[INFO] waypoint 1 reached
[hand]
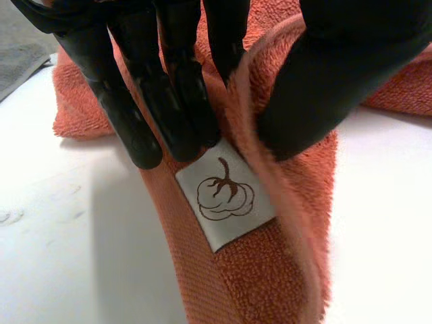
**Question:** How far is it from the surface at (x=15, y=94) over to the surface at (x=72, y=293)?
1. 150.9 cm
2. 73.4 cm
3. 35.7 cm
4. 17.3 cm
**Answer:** 3

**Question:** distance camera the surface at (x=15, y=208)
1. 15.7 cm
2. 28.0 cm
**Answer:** 1

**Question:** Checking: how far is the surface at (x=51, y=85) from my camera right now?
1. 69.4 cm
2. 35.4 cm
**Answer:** 2

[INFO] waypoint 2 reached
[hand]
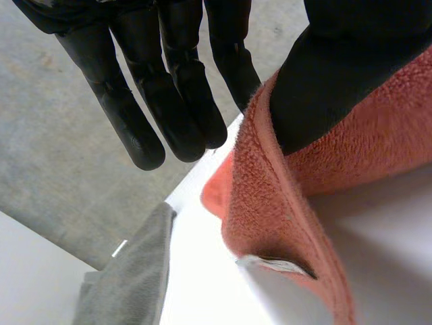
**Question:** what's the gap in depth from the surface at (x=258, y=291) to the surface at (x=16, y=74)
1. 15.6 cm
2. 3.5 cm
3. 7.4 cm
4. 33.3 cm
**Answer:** 4

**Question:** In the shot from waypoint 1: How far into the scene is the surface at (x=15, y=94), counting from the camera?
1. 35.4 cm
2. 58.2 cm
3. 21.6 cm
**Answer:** 1

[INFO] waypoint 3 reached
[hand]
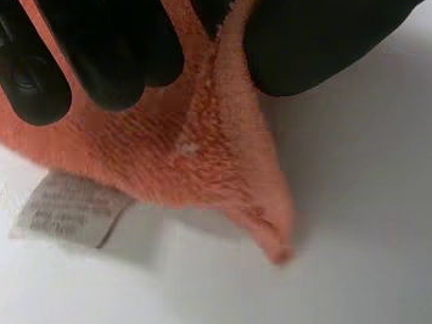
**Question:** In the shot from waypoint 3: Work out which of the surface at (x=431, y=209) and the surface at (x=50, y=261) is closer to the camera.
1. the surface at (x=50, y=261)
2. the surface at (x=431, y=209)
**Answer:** 2

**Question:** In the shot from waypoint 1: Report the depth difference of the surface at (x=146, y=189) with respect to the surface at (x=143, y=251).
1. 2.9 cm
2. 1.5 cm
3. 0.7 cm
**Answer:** 1

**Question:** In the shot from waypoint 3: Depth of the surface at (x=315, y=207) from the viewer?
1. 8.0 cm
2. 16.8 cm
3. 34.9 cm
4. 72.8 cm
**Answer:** 2

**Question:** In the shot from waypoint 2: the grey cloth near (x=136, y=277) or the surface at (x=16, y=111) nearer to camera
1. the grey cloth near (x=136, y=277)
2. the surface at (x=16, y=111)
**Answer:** 1

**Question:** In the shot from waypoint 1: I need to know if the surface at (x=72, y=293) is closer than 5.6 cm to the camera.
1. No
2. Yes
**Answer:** 1

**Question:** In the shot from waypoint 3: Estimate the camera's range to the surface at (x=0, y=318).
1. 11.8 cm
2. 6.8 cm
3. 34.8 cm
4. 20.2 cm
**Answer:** 4

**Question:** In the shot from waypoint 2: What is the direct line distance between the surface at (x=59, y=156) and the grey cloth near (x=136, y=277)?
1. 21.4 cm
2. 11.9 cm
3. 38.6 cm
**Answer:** 3

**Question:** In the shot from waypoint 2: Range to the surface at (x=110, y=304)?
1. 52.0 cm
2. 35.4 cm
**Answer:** 2

